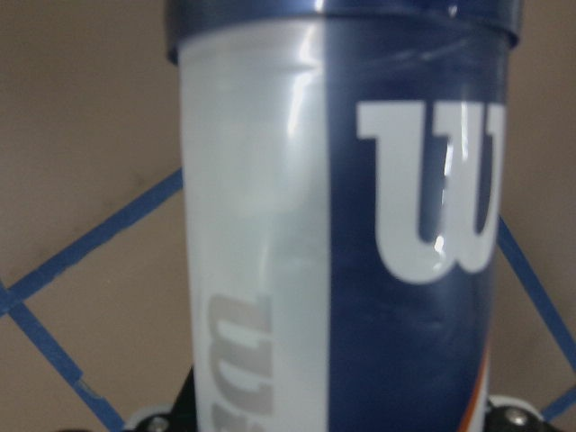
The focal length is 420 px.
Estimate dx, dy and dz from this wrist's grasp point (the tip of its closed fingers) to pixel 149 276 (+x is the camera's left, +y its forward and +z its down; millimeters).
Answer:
(86, 61, -26)

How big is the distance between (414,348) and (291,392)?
3.8cm

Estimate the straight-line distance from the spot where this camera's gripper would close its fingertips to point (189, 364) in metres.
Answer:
0.098

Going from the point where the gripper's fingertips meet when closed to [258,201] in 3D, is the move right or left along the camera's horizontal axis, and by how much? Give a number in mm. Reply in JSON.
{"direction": "left", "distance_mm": 21}

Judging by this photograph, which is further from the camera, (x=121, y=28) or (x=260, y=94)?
(x=121, y=28)

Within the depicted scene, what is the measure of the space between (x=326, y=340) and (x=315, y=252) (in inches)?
0.99

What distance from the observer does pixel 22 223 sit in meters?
0.211

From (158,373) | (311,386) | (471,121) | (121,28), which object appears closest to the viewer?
(311,386)

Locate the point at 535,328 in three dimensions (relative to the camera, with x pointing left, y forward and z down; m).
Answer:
(-0.149, 0.251, 0.067)

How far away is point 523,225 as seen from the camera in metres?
0.243

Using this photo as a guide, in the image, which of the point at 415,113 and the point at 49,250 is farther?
the point at 49,250

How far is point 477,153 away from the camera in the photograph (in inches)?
5.57

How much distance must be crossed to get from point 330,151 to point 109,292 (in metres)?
0.158

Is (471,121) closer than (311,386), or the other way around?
(311,386)

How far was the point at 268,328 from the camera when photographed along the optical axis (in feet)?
0.393

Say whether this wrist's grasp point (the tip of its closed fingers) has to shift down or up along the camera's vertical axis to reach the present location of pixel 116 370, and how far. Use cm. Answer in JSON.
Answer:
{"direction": "down", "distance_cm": 2.5}

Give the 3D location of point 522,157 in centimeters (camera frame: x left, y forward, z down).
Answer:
(-13.3, 23.9, -3.4)

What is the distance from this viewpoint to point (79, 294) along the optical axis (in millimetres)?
218

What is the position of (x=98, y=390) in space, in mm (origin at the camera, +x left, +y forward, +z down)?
(103, 224, 93)

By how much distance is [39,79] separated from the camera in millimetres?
205

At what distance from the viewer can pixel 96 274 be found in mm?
218

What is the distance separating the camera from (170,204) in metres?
0.219

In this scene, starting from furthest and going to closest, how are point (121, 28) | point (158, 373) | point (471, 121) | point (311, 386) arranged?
point (158, 373) > point (121, 28) > point (471, 121) > point (311, 386)

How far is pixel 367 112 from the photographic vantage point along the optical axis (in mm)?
120

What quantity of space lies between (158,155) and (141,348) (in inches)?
4.09

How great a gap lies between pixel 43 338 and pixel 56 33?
15.5cm

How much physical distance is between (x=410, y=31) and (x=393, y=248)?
0.063 metres
